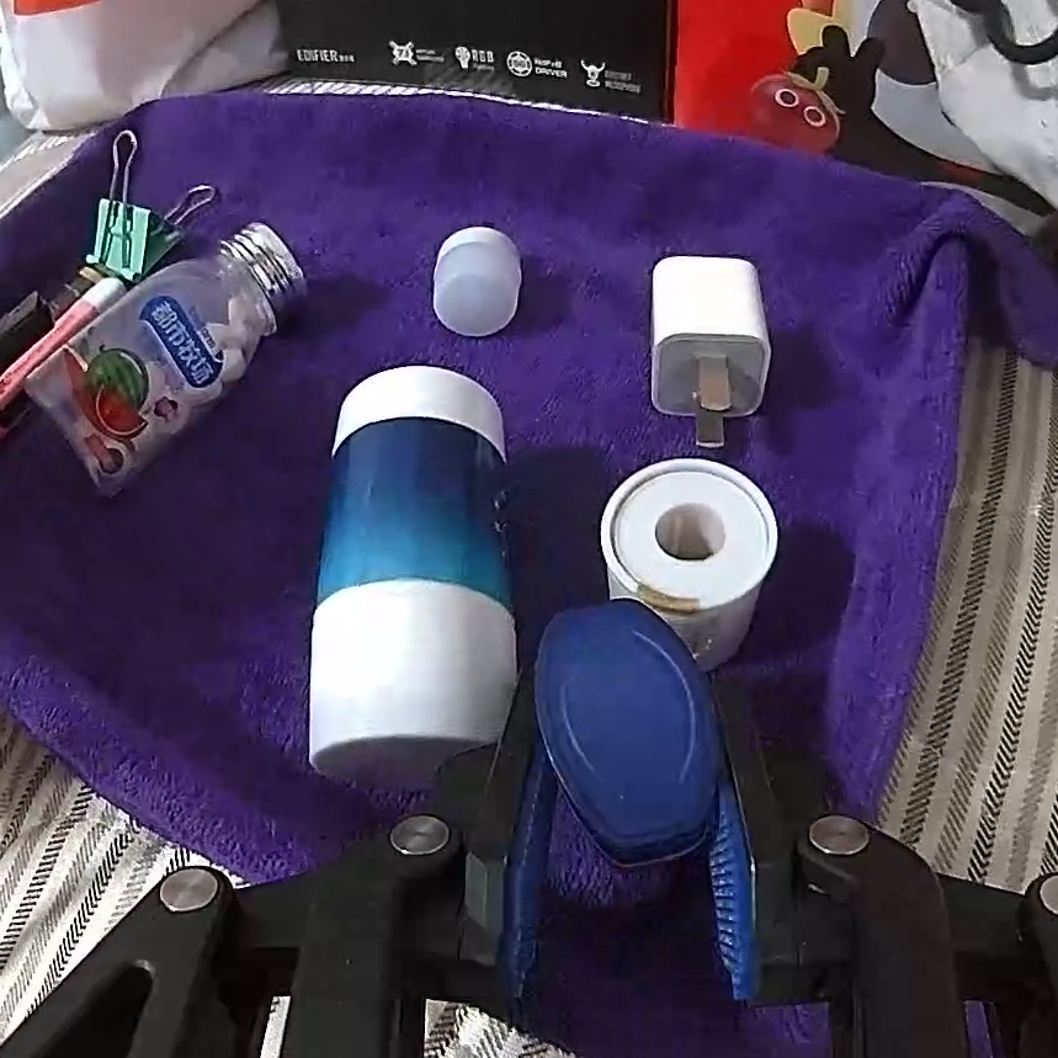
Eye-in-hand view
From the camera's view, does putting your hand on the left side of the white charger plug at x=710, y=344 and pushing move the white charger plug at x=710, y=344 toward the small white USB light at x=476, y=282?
no
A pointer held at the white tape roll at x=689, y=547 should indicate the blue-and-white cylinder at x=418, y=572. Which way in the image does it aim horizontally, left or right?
left
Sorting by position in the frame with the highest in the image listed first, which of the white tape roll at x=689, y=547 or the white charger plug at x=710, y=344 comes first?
the white charger plug
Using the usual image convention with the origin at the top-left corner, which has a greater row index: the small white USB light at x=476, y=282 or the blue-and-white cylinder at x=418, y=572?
the blue-and-white cylinder
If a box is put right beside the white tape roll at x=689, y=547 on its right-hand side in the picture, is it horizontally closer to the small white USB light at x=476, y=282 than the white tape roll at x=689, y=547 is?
no
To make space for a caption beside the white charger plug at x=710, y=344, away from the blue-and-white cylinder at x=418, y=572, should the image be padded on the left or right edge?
right
